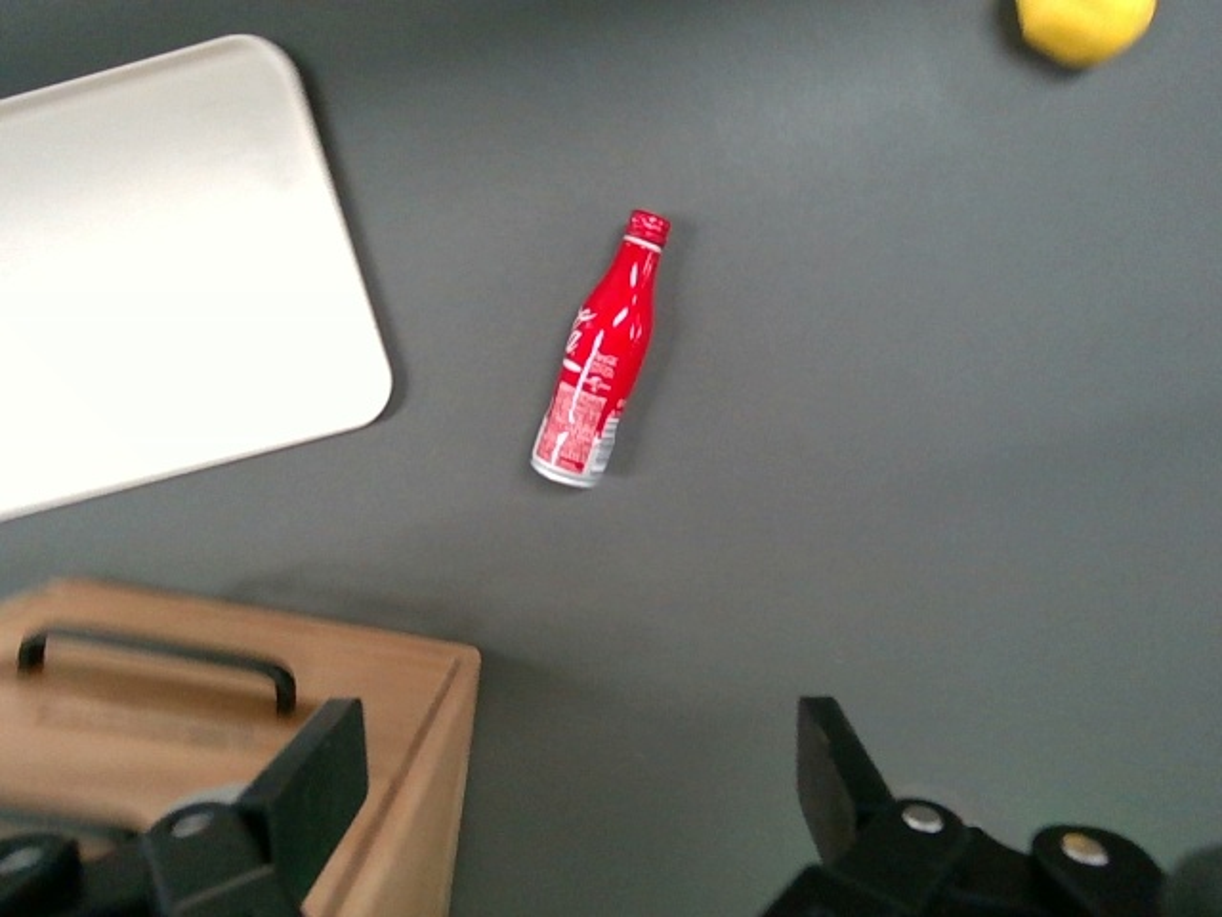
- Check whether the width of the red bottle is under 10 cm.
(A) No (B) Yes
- (B) Yes
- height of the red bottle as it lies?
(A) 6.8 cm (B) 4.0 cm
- (B) 4.0 cm
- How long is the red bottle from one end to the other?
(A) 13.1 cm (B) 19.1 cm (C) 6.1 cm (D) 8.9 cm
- (B) 19.1 cm
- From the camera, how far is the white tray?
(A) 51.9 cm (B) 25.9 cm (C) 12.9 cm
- (A) 51.9 cm
